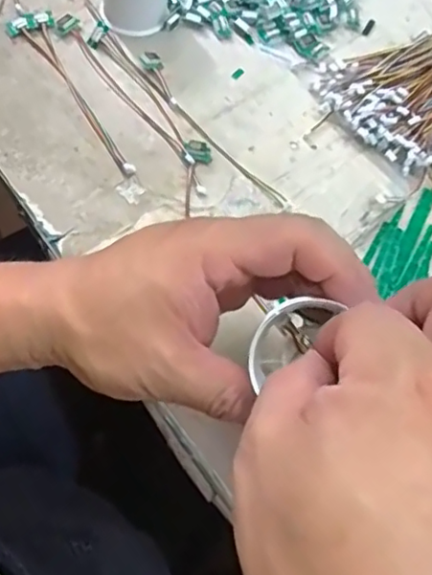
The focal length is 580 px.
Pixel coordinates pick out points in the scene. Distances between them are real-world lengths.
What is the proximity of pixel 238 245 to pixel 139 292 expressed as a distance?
4.4 cm

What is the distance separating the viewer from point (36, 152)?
0.379 metres

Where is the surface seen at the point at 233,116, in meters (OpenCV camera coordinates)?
(0.012, -0.126, 0.421)

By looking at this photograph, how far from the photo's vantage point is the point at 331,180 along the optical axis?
0.411 m

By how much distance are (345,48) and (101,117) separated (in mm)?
204

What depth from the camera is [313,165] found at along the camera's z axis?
414 millimetres

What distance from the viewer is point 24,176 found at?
37.1 centimetres

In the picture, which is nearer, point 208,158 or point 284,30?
point 208,158

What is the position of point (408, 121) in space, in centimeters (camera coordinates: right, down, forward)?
(13.5, -11.8, 42.1)

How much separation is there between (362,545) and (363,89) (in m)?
0.350

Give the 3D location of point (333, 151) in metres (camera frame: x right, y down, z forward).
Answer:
(0.084, -0.099, 0.423)

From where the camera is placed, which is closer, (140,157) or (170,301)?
(170,301)

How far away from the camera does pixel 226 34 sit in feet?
1.464

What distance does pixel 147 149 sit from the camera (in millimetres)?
395

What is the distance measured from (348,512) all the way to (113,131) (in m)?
0.314

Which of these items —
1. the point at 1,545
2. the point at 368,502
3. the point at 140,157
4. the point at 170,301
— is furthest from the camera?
the point at 140,157

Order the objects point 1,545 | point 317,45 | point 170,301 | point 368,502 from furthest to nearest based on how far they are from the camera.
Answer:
point 317,45 > point 1,545 > point 170,301 > point 368,502

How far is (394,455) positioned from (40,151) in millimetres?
311

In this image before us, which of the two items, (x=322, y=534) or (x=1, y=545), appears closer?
(x=322, y=534)

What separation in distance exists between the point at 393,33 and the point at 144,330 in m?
0.375

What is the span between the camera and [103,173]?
38.1 centimetres

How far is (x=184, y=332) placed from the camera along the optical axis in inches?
9.33

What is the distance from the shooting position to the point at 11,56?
409 mm
